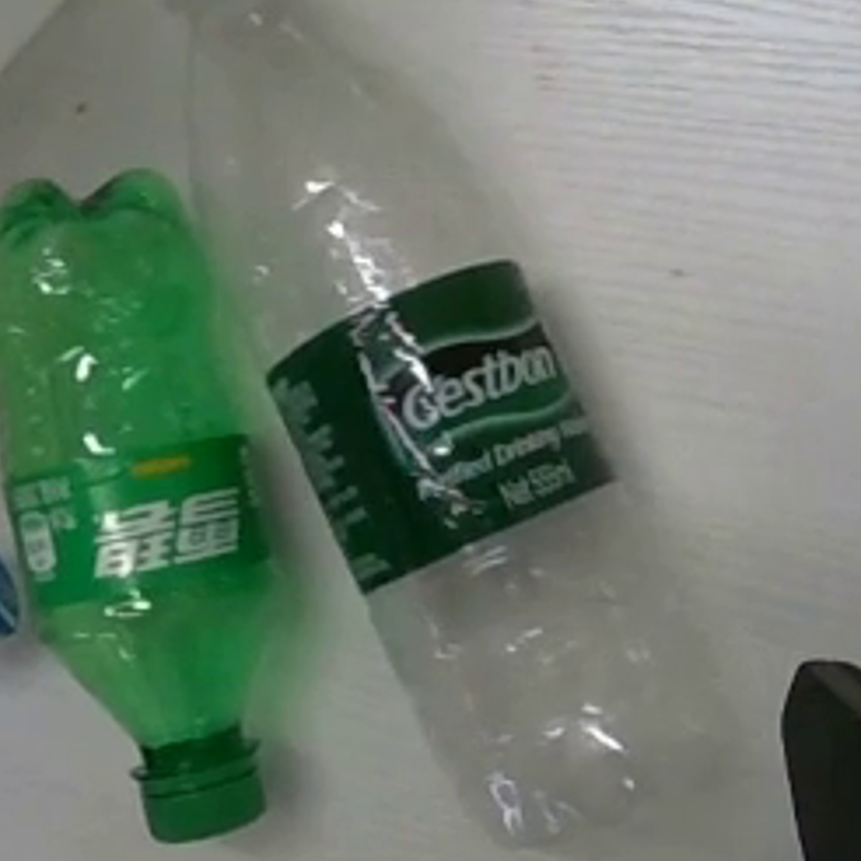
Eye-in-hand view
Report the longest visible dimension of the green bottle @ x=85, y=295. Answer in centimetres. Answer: 15.9 cm.
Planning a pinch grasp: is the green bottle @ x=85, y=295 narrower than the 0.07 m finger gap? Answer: Yes.
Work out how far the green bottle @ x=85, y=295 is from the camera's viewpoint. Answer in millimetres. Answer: 317 mm.
